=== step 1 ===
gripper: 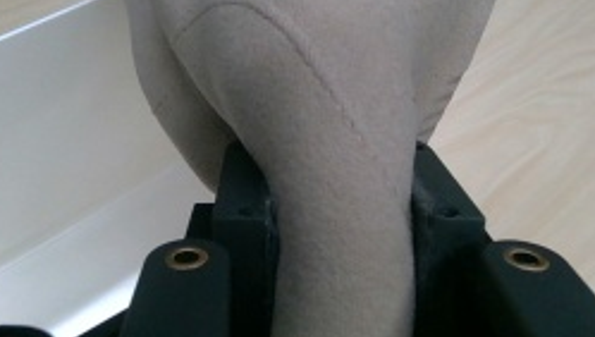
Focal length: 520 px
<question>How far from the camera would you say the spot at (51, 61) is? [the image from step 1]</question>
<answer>About 8.8 inches</answer>
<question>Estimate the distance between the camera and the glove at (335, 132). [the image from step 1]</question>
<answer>About 3.4 inches</answer>
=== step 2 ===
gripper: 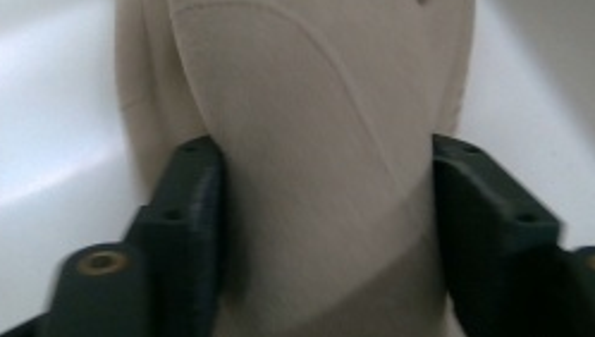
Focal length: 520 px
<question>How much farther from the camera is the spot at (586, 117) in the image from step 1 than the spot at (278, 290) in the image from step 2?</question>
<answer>11.9 inches</answer>
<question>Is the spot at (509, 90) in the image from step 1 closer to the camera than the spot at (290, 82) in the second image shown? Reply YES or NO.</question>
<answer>NO</answer>
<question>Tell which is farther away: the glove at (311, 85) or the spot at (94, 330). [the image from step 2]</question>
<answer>The glove at (311, 85)</answer>
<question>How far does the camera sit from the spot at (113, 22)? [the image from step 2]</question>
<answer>About 6.3 inches</answer>
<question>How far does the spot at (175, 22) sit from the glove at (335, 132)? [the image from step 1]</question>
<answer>About 1.7 inches</answer>
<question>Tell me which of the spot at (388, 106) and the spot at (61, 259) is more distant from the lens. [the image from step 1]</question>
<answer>The spot at (61, 259)</answer>
